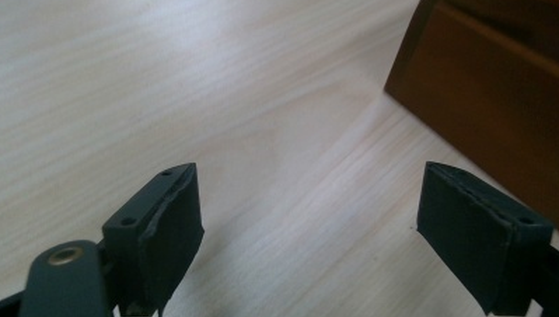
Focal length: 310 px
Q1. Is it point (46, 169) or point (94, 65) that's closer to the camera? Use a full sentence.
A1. Of point (46, 169) and point (94, 65), the shallower in depth is point (46, 169).

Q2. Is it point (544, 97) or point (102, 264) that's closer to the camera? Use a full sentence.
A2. Of point (544, 97) and point (102, 264), the shallower in depth is point (102, 264).

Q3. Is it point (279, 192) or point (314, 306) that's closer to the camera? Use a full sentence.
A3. Of point (279, 192) and point (314, 306), the shallower in depth is point (314, 306).

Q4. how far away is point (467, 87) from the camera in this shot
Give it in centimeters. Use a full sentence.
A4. The distance between the lens and point (467, 87) is 13.0 centimetres.

